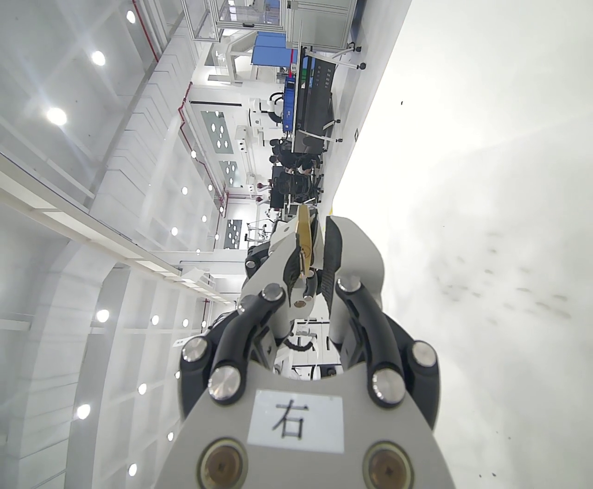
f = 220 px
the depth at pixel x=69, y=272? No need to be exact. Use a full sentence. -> The estimated depth of pixel x=69, y=272 from the camera is 2.5 m.
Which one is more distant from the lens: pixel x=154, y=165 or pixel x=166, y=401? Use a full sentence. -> Ranking pixel x=154, y=165 and pixel x=166, y=401 by depth, the farther comes out as pixel x=166, y=401.
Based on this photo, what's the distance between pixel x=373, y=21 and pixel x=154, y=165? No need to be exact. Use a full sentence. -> Going straight from pixel x=373, y=21 to pixel x=154, y=165 covers 3.6 m.
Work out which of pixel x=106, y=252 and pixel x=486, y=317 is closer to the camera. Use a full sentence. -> In the comparison between pixel x=106, y=252 and pixel x=486, y=317, the closer to the camera is pixel x=486, y=317.
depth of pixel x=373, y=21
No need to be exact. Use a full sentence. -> In camera coordinates, pixel x=373, y=21 has a depth of 2.1 m.
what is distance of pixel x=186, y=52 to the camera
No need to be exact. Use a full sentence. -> Measured from the camera, pixel x=186, y=52 is 3.9 m away.
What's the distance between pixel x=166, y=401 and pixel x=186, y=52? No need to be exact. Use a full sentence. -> From pixel x=166, y=401 to pixel x=186, y=52 it is 7.0 m.
